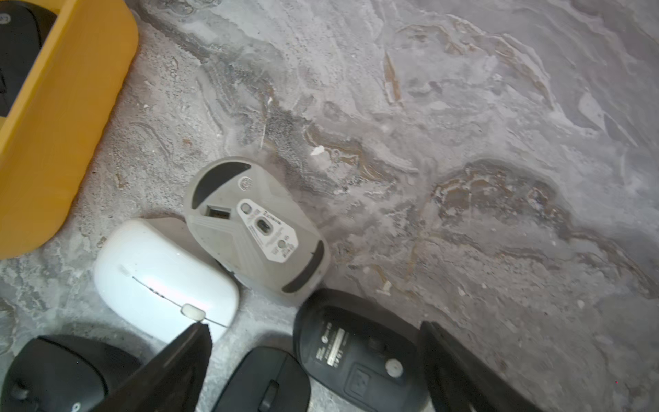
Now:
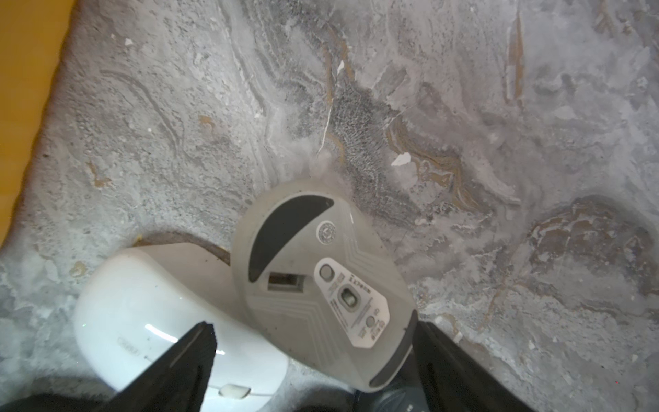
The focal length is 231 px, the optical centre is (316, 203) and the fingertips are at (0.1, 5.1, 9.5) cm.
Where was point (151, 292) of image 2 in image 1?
[141, 235]
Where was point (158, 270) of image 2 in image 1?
[147, 225]
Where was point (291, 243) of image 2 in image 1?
[221, 189]
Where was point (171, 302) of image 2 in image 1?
[153, 241]
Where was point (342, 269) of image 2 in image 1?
[258, 207]
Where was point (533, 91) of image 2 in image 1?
[409, 95]
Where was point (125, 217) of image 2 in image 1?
[134, 205]
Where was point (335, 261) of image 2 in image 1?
[252, 201]
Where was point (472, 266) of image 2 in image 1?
[387, 223]
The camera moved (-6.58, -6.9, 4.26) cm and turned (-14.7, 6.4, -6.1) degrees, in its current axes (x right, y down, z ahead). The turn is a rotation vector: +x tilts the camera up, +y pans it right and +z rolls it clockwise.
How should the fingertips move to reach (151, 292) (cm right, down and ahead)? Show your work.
Match in image 1: (141, 235)
Lens distortion: small
Without the rotation = (141, 235) rotated by (14.7, -6.4, 6.1) degrees = (95, 153)
Parallax in y = 153 - 292 = -139 px
Pixels from centre = 153 - 203 = -50 px
Depth = (focal length * move down - pixels from centre * move ahead) / parallax = (231 * (-6.9) - (-50) * 4.26) / (-139) = (-1593.9 - (-213)) / (-139) = -1380.9 / (-139) = 9.9 cm
Right of the camera ≈ -7.1 cm
Down from the camera ≈ 3.6 cm
From the fingertips = (right, down, depth) - fingertips = (-7.1, 3.6, 9.9) - (0.1, 5.1, 9.5) = (-7.2, -1.5, 0.4) cm
Is that point where the fingertips would close? no
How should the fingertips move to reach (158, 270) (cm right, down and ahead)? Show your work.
Match in image 1: (147, 225)
Lens distortion: small
Without the rotation = (147, 225) rotated by (14.7, -6.4, 6.1) degrees = (101, 143)
Parallax in y = 143 - 270 = -127 px
Pixels from centre = 143 - 203 = -60 px
Depth = (focal length * move down - pixels from centre * move ahead) / parallax = (231 * (-6.9) - (-60) * 4.26) / (-127) = (-1593.9 - (-255.6)) / (-127) = -1338.3 / (-127) = 10.5 cm
Right of the camera = (x - centre x) * depth / focal length = (158 - 316) * 10.5 / 231 = -7.2 cm
Down from the camera = (y - centre y) * depth / focal length = (270 - 203) * 10.5 / 231 = 3.0 cm
From the fingertips = (right, down, depth) - fingertips = (-7.2, 3.0, 10.5) - (0.1, 5.1, 9.5) = (-7.3, -2.1, 1.0) cm
Is that point where the fingertips would close? no
